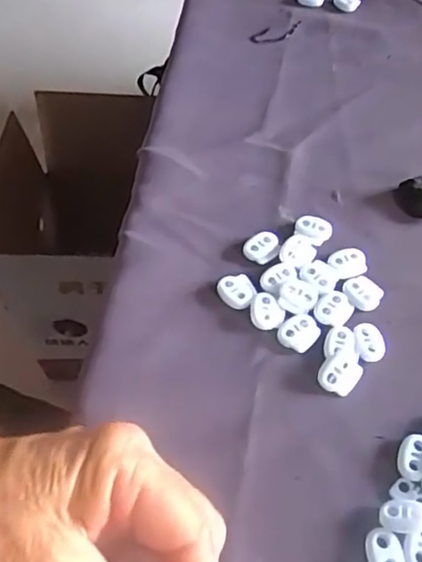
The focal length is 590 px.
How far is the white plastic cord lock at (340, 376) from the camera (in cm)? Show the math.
Endpoints: (354, 354), (326, 391)
Real size ≈ 2.4 cm
Size in the image = √((354 - 326)² + (391 - 354)²) = 46 px
Depth = focal length · real size / size in the image = 590 · 2.4 / 46 = 30.8 cm
